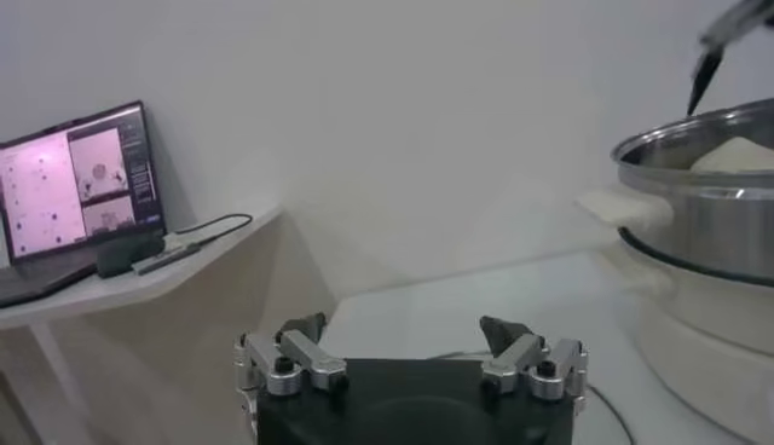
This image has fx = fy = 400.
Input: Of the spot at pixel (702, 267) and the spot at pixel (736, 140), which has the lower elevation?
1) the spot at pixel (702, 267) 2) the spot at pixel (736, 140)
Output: 1
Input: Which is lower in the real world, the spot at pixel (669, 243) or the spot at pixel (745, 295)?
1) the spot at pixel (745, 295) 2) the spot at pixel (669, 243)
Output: 1
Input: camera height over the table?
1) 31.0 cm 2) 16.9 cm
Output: 1
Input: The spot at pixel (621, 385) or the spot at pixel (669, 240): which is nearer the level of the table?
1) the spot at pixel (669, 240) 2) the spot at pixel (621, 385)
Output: 2
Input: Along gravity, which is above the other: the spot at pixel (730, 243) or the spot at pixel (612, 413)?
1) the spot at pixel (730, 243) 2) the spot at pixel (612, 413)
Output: 1
